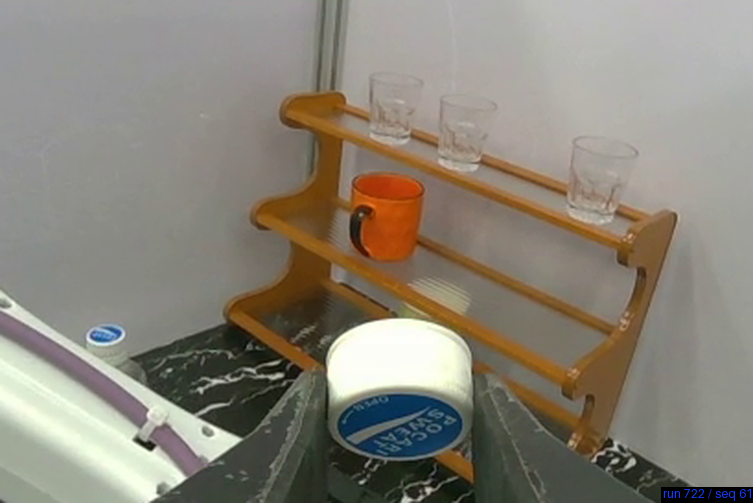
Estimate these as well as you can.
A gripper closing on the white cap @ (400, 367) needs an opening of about 2.6 cm.
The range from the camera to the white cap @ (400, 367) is 13.0 cm.
